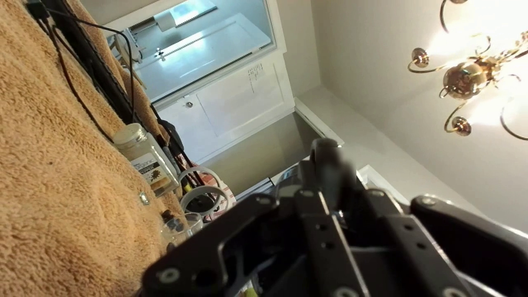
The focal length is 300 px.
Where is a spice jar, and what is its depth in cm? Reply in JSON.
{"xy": [134, 141], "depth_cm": 39.0}
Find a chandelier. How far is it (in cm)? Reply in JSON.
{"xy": [468, 76], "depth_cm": 96.9}
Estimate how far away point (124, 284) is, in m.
0.221
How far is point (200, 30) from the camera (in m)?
4.186
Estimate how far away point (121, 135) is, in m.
0.397
